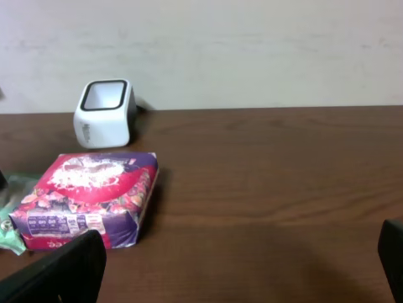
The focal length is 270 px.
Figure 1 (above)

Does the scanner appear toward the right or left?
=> left
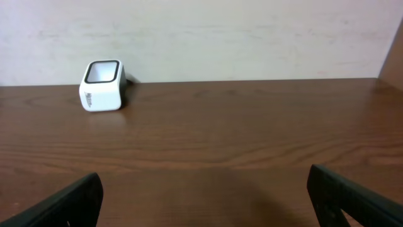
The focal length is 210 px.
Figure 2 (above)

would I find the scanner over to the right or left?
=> left
